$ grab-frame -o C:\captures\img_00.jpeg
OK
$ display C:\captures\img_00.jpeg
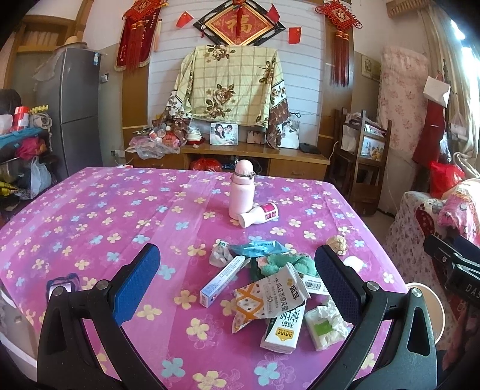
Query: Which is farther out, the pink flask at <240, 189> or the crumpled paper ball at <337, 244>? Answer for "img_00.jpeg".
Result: the pink flask
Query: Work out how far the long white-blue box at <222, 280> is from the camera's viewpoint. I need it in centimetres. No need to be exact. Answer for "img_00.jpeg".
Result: 29 centimeters
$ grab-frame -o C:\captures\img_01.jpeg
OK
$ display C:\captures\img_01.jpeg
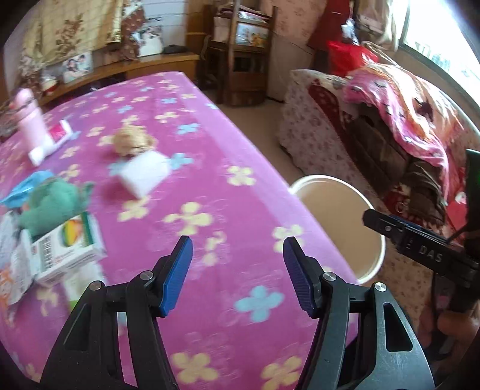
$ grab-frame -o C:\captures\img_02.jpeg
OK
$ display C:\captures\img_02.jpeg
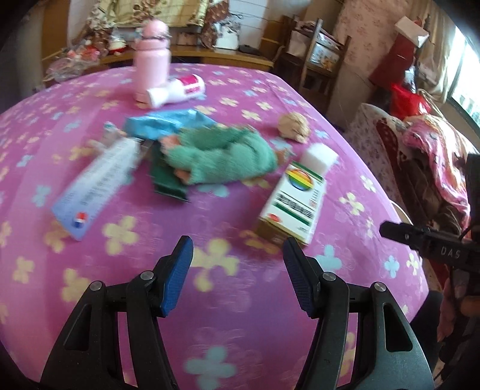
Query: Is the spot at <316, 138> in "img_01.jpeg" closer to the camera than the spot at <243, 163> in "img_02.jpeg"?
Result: no
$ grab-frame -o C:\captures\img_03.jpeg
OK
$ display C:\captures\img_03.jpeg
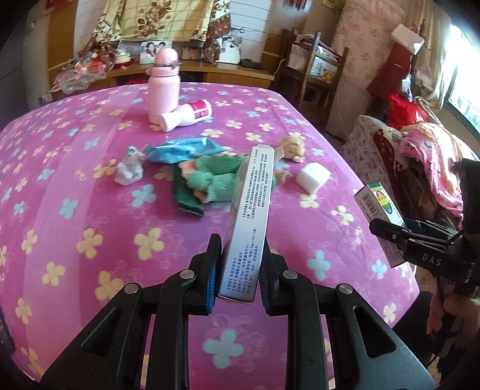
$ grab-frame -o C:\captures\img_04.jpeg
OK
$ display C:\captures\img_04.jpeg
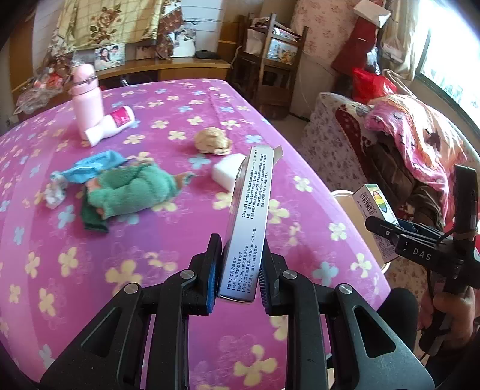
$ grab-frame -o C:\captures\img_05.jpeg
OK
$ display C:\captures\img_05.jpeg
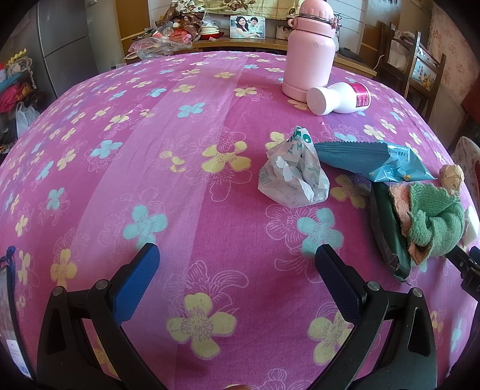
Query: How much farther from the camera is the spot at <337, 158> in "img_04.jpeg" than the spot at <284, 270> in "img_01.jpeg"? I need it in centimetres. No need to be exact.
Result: 64 centimeters
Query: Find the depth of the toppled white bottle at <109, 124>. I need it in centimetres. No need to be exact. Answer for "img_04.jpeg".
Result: 28 centimeters
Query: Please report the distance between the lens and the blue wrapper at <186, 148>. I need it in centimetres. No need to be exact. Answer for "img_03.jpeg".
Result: 24 centimeters
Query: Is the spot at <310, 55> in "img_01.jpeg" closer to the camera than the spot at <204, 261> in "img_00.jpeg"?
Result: no
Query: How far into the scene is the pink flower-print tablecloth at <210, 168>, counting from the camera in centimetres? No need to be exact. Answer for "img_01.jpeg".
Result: 26 centimeters
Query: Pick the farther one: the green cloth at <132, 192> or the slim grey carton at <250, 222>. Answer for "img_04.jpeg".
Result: the green cloth
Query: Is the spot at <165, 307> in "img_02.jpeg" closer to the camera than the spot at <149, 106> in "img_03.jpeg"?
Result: yes
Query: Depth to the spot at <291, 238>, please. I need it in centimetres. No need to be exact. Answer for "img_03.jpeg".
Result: 23 centimeters
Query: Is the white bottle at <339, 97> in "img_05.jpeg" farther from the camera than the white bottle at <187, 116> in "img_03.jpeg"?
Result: no
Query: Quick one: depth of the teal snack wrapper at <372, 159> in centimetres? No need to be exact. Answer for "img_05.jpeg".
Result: 9 centimeters
